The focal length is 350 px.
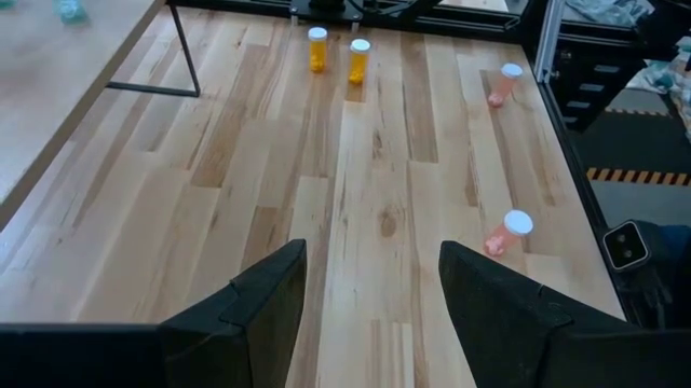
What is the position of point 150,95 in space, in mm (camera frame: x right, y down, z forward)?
(-277, -143, 488)

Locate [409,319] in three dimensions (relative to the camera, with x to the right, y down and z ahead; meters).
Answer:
(0.062, 0.123, 0.349)

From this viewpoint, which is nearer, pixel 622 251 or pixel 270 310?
pixel 270 310

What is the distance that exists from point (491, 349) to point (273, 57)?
564mm

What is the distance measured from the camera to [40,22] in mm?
321

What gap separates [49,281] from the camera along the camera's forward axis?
33.8cm

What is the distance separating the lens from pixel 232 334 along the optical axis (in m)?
0.054

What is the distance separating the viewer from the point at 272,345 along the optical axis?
0.233 ft

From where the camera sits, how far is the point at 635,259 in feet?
1.193

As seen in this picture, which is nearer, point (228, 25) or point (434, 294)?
point (434, 294)

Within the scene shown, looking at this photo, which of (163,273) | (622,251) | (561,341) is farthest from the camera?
(622,251)

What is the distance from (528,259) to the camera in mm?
397

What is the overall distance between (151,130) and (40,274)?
0.667 feet

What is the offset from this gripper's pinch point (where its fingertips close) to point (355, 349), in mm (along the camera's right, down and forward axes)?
(-2, 126, 220)

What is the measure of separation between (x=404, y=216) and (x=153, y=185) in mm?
296

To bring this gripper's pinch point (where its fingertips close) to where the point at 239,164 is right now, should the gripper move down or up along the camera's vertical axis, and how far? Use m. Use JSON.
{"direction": "up", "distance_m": 0.060}

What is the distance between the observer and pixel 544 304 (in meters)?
0.067

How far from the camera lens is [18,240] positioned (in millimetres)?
357

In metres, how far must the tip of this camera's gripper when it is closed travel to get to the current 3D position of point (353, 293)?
0.261

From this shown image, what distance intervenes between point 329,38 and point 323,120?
199mm

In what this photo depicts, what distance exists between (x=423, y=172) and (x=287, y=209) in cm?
18.0

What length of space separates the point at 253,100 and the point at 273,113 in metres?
0.039

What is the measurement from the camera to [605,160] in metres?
1.681

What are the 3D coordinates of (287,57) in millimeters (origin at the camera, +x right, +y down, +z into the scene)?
(-96, -224, 560)

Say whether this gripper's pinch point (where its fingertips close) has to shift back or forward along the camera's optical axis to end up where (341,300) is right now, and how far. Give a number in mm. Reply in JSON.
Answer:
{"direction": "forward", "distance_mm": 244}

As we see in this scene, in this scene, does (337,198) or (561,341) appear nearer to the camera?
(561,341)

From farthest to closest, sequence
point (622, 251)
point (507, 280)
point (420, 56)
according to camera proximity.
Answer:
1. point (420, 56)
2. point (622, 251)
3. point (507, 280)
